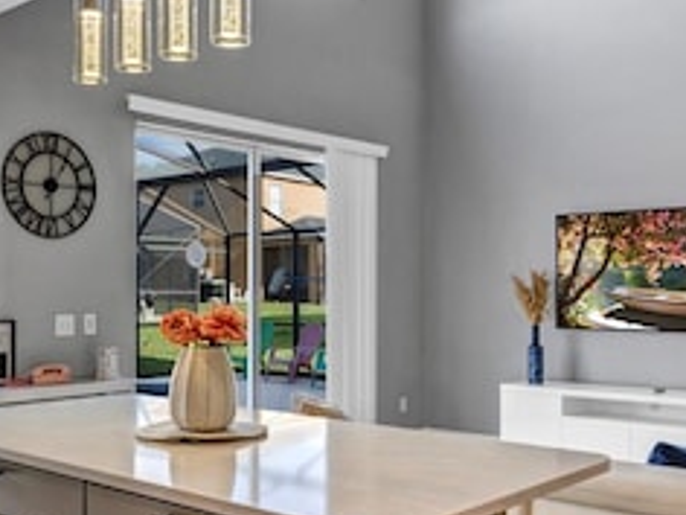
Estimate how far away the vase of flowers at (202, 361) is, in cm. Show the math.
Edges: (202, 306), (218, 434)
Physical size ≈ 34.3 cm
Size in pixels = √((218 - 202)² + (434 - 306)²) = 129 px
Focal length ≈ 900 px
Distance = focal length × physical size / size in pixels = 900 × 34.3 / 129 = 239.3 cm
